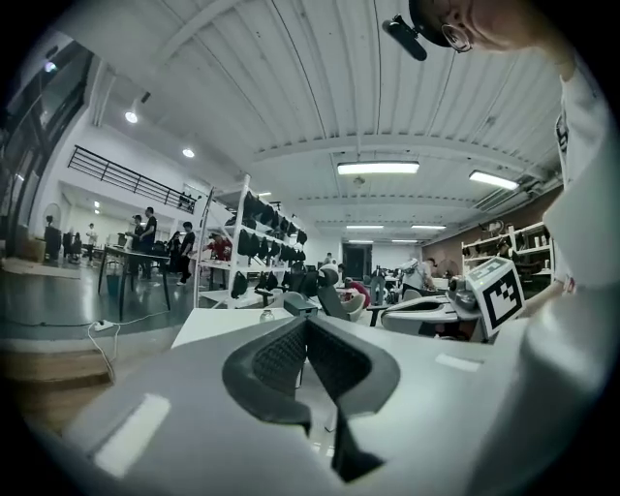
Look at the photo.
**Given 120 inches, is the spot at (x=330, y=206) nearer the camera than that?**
no

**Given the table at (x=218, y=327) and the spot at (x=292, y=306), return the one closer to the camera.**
The table at (x=218, y=327), I think.

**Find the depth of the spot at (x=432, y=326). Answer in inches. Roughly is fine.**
The depth is 5 inches.

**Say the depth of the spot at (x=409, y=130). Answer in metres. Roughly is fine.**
The camera is 1.45 metres from the spot at (x=409, y=130).

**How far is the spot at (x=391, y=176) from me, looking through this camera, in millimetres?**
That's 2606 millimetres.

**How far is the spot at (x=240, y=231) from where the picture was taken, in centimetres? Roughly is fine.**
It's 138 centimetres away.

